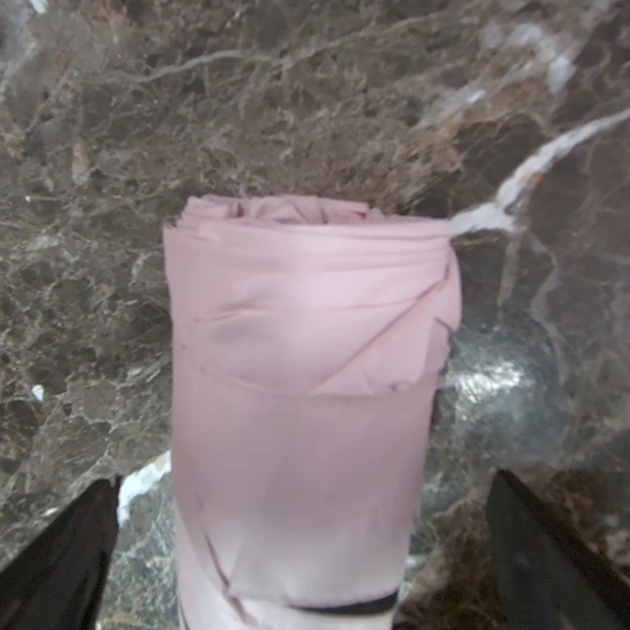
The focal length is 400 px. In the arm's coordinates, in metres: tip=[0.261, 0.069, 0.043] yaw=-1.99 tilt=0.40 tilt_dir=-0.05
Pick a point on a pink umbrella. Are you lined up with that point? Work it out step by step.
Pink umbrella: pixel (296, 502)
Spot straight below the gripper: (303, 506)
Offset right in the image ≈ -0.001 m
Offset up in the image ≈ 0.007 m
Image right, in the arm's axes = (cos(yaw), sin(yaw)) = (cos(-1.99), sin(-1.99)) = (-0.407, -0.913)
Image up, in the arm's axes = (-sin(yaw), cos(yaw)) = (0.913, -0.407)
Move = offset right * image right + offset up * image up = -0.001 * (-0.407, -0.913) + 0.007 * (0.913, -0.407) = (0.007, -0.002) m
Target = tip + move = (0.261, 0.069) + (0.007, -0.002) = (0.268, 0.067) m
Length of the move = sqrt(0.007^2 + (-0.002)^2) = 0.007 m
Lined up (within 0.02 m)? 0.007 < 0.02, so yes
